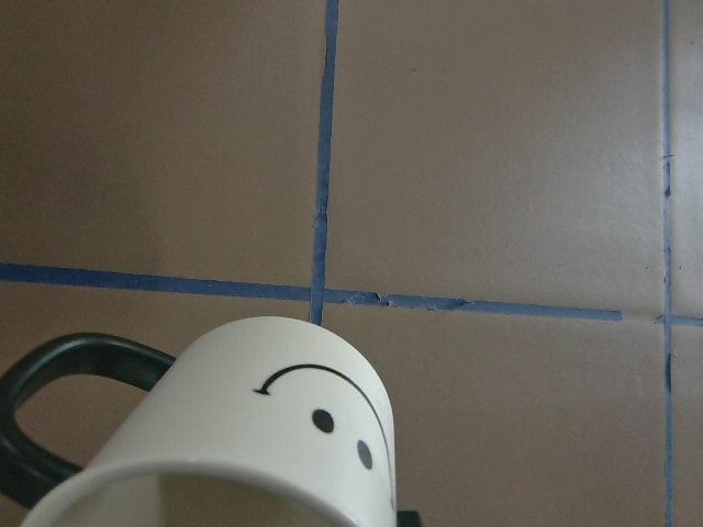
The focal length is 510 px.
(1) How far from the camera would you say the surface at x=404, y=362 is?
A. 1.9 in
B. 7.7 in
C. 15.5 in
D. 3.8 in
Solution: C
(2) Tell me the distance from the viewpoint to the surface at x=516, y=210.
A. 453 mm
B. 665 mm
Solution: A
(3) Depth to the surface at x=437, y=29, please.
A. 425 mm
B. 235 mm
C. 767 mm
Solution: A
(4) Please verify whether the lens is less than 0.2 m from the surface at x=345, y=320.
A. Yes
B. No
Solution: B
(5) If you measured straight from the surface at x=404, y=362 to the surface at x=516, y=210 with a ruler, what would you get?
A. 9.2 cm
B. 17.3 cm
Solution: B
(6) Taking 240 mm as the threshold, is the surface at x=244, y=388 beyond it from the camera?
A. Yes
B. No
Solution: B
